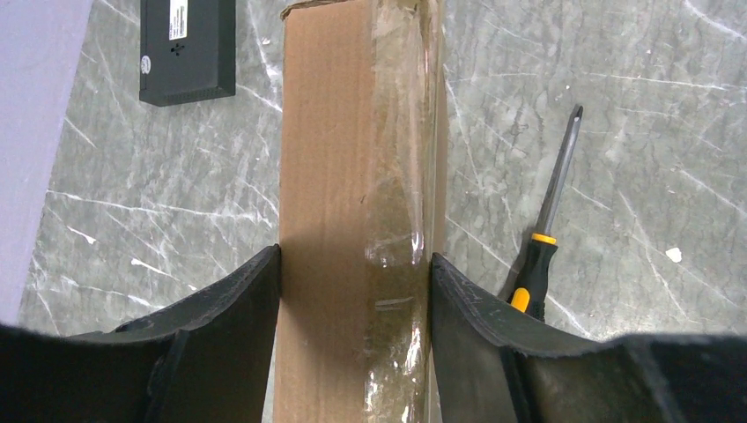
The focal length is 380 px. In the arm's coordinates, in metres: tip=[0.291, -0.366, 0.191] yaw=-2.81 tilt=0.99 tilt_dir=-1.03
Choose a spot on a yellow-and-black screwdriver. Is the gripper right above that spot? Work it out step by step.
Yellow-and-black screwdriver: pixel (530, 291)
Where the gripper would land: (357, 258)
Offset right in the picture ≈ 0.075 m
Offset up in the picture ≈ -0.028 m
Picture right, in the arm's axes = (cos(yaw), sin(yaw)) = (cos(-2.81), sin(-2.81)) = (-0.946, -0.326)
Picture up, in the arm's axes = (-sin(yaw), cos(yaw)) = (0.326, -0.946)
Move = offset right * picture right + offset up * picture up = 0.075 * (-0.946, -0.326) + (-0.028) * (0.326, -0.946) = (-0.080, 0.002) m
New position = tip + move = (0.291, -0.366) + (-0.080, 0.002) = (0.211, -0.364) m
Length of the move = sqrt((-0.080)^2 + 0.002^2) = 0.080 m
Lined up (within 0.02 m)? 0.080 >= 0.02, so no
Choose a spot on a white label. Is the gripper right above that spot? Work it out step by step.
White label: pixel (177, 25)
Where the gripper would land: (357, 258)
Offset right in the picture ≈ -0.245 m
Offset up in the picture ≈ 0.217 m
Picture right, in the arm's axes = (cos(yaw), sin(yaw)) = (cos(-2.81), sin(-2.81)) = (-0.946, -0.326)
Picture up, in the arm's axes = (-sin(yaw), cos(yaw)) = (0.326, -0.946)
Move = offset right * picture right + offset up * picture up = -0.245 * (-0.946, -0.326) + 0.217 * (0.326, -0.946) = (0.303, -0.125) m
New position = tip + move = (0.291, -0.366) + (0.303, -0.125) = (0.594, -0.491) m
Length of the move = sqrt(0.303^2 + (-0.125)^2) = 0.328 m
Lined up (within 0.02 m)? 0.328 >= 0.02, so no
